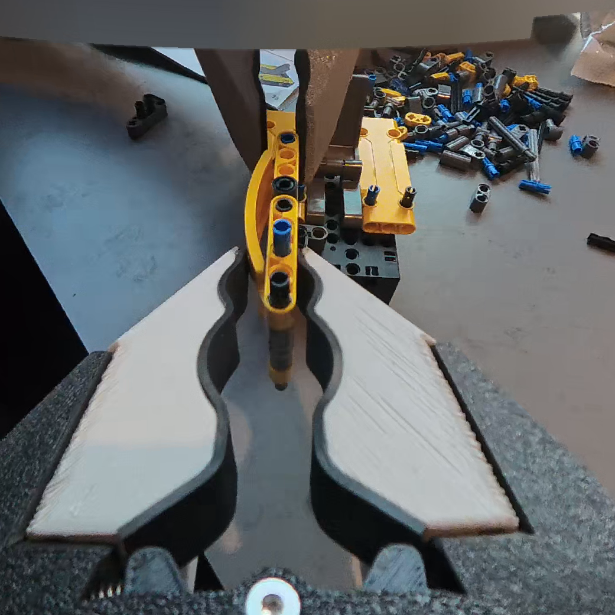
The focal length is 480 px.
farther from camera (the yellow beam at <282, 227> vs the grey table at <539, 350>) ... the grey table
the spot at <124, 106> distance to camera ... 28 cm
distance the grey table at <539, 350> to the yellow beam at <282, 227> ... 15 cm
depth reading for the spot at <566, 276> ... 25 cm
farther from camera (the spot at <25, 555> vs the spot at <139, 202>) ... the spot at <139, 202>
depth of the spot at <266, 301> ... 12 cm
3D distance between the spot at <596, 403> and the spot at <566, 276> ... 7 cm
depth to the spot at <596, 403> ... 21 cm
